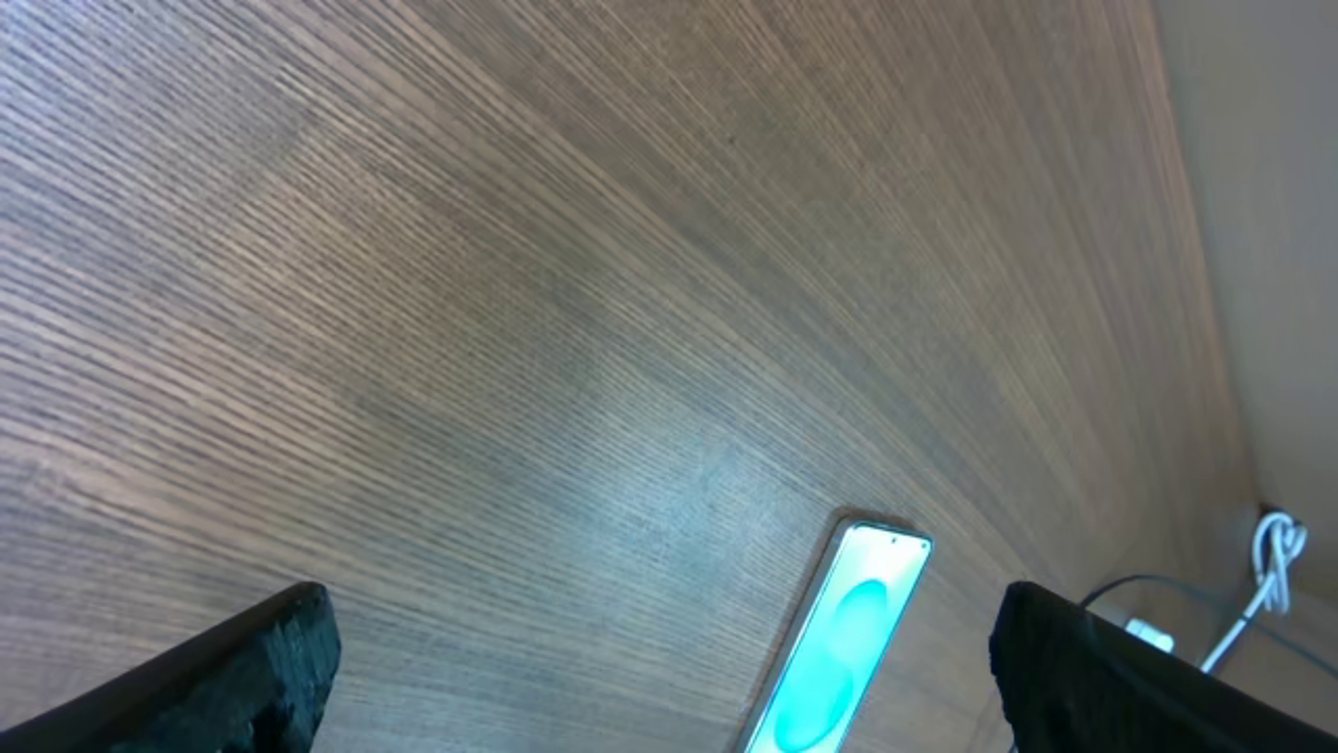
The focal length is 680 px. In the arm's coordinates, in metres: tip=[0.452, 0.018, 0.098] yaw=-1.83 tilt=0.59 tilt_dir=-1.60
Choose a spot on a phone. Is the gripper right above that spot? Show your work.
Phone: pixel (874, 557)
Where the gripper would land: (443, 389)
Gap right in the image ≈ 0.180 m
Gap up in the image ≈ -0.114 m
Image right, in the arm's axes = (cos(yaw), sin(yaw)) = (cos(-1.83), sin(-1.83)) = (-0.256, -0.967)
Image up, in the arm's axes = (-sin(yaw), cos(yaw)) = (0.967, -0.256)
Move = gap right * image right + gap up * image up = 0.180 * (-0.256, -0.967) + (-0.114) * (0.967, -0.256) = (-0.156, -0.145) m
New position = tip + move = (0.452, 0.018) + (-0.156, -0.145) = (0.296, -0.127) m
Length of the move = sqrt((-0.156)^2 + (-0.145)^2) = 0.213 m
Lined up (within 0.02 m)? 0.213 >= 0.02, so no
